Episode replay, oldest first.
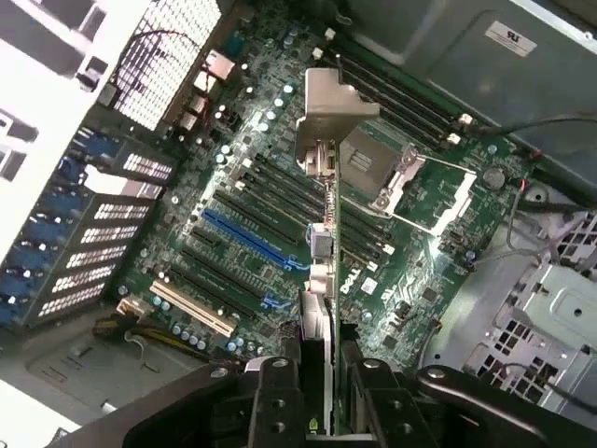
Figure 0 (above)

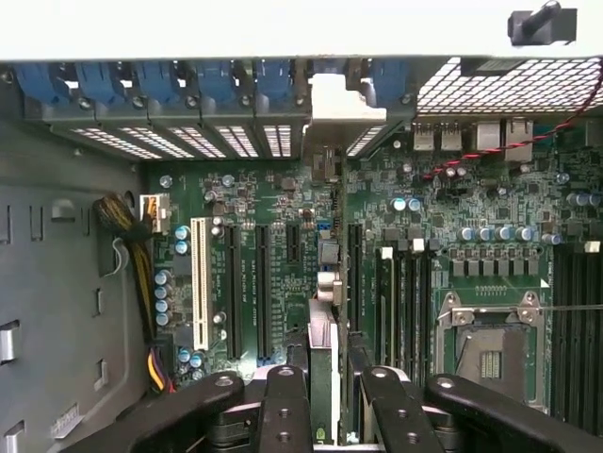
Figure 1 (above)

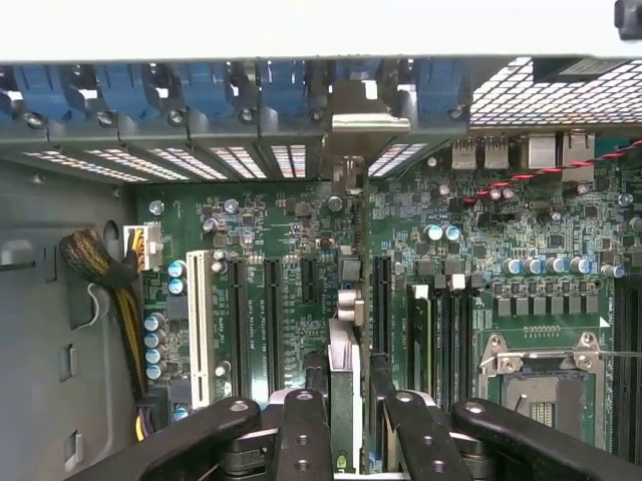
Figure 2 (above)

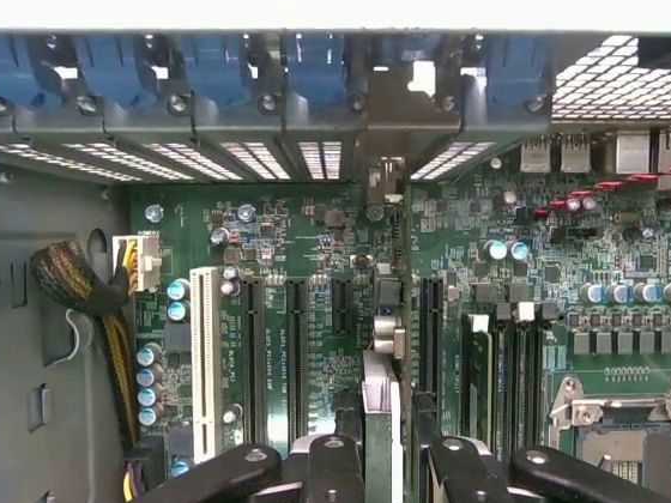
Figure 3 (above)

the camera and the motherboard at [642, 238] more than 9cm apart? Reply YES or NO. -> YES
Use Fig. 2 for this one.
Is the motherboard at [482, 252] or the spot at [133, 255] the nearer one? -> the spot at [133, 255]
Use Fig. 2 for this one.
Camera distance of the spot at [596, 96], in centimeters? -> 14.8cm
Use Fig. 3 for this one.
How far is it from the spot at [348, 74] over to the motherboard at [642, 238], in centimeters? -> 18.3cm
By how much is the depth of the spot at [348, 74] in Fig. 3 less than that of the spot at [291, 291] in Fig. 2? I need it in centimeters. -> 12.1cm
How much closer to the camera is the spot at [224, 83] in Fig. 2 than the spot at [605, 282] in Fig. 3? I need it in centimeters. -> 11.6cm
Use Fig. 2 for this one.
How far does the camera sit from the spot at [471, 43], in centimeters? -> 7.5cm
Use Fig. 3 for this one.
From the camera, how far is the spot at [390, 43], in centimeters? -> 9.7cm
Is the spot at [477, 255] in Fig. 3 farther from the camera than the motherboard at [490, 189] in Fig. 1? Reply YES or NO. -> NO
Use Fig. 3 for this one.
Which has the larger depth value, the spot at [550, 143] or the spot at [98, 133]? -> the spot at [550, 143]
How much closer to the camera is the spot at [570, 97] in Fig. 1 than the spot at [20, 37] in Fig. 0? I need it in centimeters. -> 11.1cm
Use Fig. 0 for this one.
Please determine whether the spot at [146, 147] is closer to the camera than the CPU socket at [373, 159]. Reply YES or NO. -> YES
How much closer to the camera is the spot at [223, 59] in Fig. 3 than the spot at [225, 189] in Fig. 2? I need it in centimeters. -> 13.1cm
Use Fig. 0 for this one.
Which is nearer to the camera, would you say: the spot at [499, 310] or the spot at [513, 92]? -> the spot at [513, 92]
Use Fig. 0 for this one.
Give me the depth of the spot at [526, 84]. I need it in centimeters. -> 26.1cm
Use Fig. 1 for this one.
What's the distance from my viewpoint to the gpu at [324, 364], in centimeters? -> 13.0cm
